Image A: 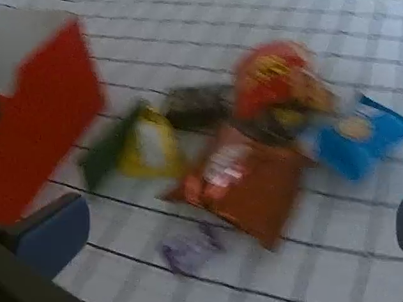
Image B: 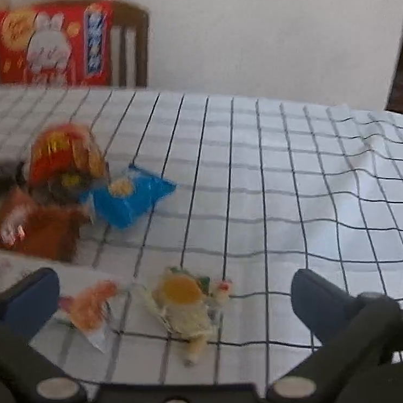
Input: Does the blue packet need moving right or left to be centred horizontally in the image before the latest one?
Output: left
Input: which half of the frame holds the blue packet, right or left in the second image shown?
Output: left
